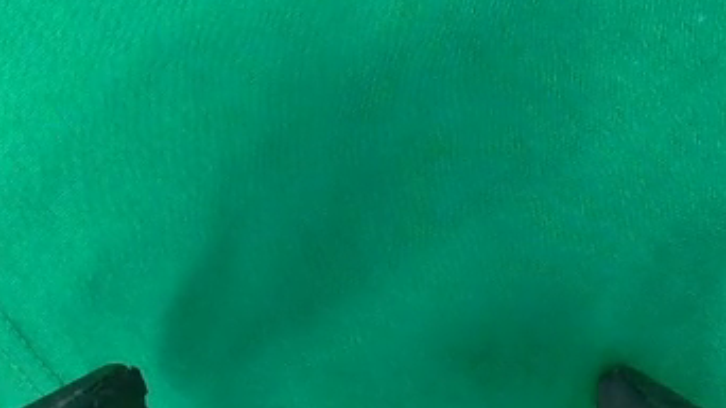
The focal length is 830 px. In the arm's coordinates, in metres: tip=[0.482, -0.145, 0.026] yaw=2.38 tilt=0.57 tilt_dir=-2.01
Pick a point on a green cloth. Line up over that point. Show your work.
Green cloth: pixel (374, 105)
Where the gripper would land: (379, 359)
Error right in the image ≈ 0.000 m
Error up in the image ≈ 0.047 m
Image right, in the arm's axes = (cos(yaw), sin(yaw)) = (cos(2.38), sin(2.38)) = (-0.724, 0.690)
Image up, in the arm's axes = (-sin(yaw), cos(yaw)) = (-0.690, -0.724)
Move = error right · image right + error up · image up = 0.000 · (-0.724, 0.690) + 0.047 · (-0.690, -0.724) = (-0.032, -0.034) m
Target = tip + move = (0.482, -0.145) + (-0.032, -0.034) = (0.450, -0.179) m
Distance to move = √((-0.032)² + (-0.034)²) = 0.047 m
Already lined up (within 0.02 m)? 0.047 ≥ 0.02, so no
